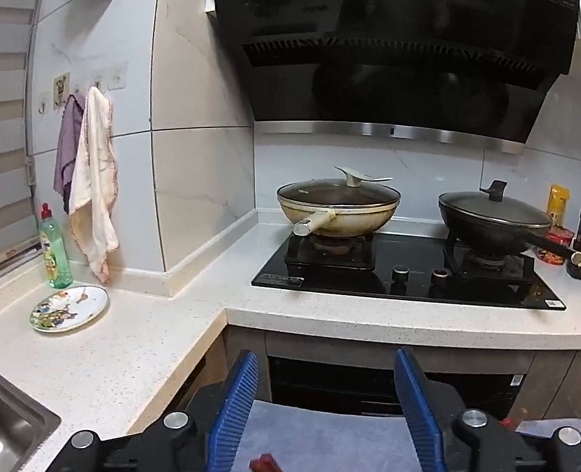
Q1. What's the camera's distance to the surface at (x=151, y=180)?
A1. ~63.4 centimetres

Q2. depth from camera for the surface at (x=256, y=158)
A2. ~117.5 centimetres

Q3. Tell me how far into the scene the surface at (x=251, y=96) sits, measured from the camera.
A3. ~98.6 centimetres

Q4. Work out which of the surface at (x=42, y=233) and the surface at (x=135, y=32) is closer to the camera.
A4. The surface at (x=135, y=32)

Q5. which one is more distant the surface at (x=365, y=250) or the surface at (x=156, y=342)
A5. The surface at (x=365, y=250)

Q6. Between the surface at (x=251, y=96) and the surface at (x=135, y=32), how far is it?
A6. ~48.3 centimetres

